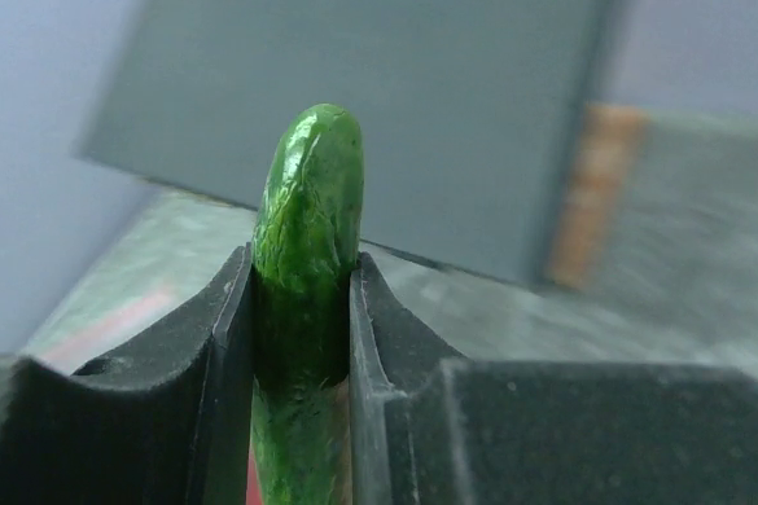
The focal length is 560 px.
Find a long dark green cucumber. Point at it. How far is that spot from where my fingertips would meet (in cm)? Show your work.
Where the fingertips would meet: at (307, 262), depth ≈ 14.9 cm
Long dark green cucumber: at (309, 214), depth ≈ 12.0 cm
Ahead = object depth - fingertip depth = 12.0 - 14.9 = -2.9 cm
Right of the fingertips ≈ 0.2 cm
Down from the fingertips ≈ -1.4 cm
Total distance = sqrt(ahead^2 + right^2 + down^2) = sqrt((-2.9)^2 + 0.2^2 + (-1.4)^2) = 3.2 cm
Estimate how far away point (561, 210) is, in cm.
29.1
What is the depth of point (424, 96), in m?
0.344
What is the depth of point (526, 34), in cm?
31.8
